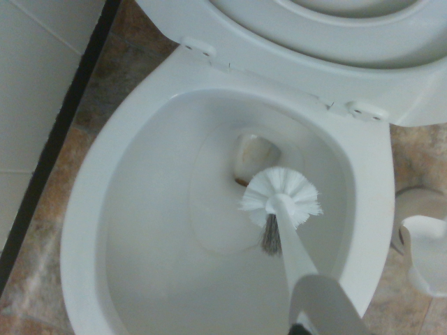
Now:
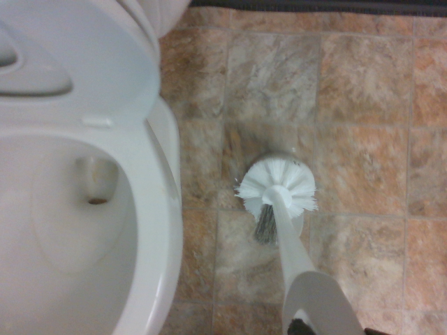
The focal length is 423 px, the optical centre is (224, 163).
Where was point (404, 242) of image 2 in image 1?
out of view
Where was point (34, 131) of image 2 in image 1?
[264, 98]
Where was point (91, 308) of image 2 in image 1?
[236, 297]
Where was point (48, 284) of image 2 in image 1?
[188, 255]
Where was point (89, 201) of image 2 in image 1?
[235, 180]
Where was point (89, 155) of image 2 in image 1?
[251, 133]
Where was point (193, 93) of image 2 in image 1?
hidden
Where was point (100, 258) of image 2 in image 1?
[246, 245]
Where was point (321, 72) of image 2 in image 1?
out of view
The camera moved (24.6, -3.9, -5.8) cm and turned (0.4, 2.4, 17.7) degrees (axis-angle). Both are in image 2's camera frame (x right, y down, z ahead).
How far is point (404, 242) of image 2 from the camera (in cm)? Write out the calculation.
Match in image 1: out of view, so can't triangulate
Depth ≈ 88.2 cm
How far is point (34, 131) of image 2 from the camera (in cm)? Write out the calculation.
Match in image 1: (264, 98)
Lens distortion: small
With the camera's turn undone = (264, 98) rotated by (-0.4, -2.4, -17.7) degrees = (225, 95)
Parallax in x = 225 - 34 = 191 px
Pixels from centre = 225 - 224 = 1 px
Depth = (focal length × move right - pixels from centre × move ahead) / parallax = (423 × 24.6 - 1 × (-5.8)) / 191 = (10405.8 - (-5.8)) / 191 = 10411.6 / 191 = 54.5 cm
